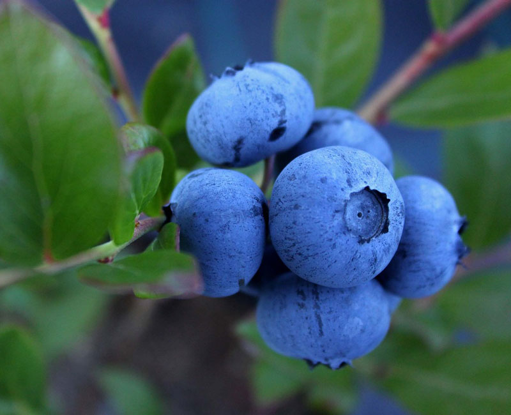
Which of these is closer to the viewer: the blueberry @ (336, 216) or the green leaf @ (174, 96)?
blueberry
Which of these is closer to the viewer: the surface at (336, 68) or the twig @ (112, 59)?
twig @ (112, 59)
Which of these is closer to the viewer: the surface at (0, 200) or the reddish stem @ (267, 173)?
surface at (0, 200)
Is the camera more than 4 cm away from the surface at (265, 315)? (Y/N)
Y
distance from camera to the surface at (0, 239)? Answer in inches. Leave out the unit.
2.8
